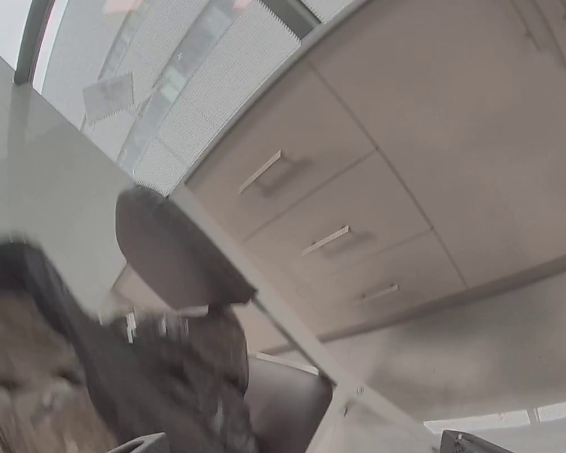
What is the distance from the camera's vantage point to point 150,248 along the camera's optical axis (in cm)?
38.2

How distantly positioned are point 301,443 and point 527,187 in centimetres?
62.4

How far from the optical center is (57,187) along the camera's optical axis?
1.254 meters

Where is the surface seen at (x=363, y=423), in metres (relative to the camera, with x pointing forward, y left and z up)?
(0.690, -0.233, -0.559)

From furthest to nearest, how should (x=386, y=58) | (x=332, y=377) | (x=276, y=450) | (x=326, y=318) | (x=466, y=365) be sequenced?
1. (x=326, y=318)
2. (x=466, y=365)
3. (x=386, y=58)
4. (x=332, y=377)
5. (x=276, y=450)

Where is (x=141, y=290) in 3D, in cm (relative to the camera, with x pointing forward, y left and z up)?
(117.6, 61.9, -25.6)

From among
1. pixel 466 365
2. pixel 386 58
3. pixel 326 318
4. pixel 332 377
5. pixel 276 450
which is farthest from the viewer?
pixel 326 318

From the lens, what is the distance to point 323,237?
724 millimetres

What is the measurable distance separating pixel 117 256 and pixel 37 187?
535 mm

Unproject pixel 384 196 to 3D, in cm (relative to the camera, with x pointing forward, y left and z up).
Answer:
(61.0, -21.7, 6.8)

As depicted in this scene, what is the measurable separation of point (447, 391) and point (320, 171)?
62.8cm

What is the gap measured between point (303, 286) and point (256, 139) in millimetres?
450

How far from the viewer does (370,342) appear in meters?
0.933

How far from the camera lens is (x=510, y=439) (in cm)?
39.1

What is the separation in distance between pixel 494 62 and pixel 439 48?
96mm

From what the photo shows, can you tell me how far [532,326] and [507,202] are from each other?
0.335m

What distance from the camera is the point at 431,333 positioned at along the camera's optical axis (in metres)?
0.772

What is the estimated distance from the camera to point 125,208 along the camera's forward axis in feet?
1.126

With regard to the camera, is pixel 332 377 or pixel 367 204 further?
pixel 367 204

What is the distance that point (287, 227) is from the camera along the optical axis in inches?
29.21

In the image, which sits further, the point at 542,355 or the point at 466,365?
the point at 466,365

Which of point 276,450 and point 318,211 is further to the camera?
point 318,211

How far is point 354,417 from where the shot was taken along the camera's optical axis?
28.73 inches
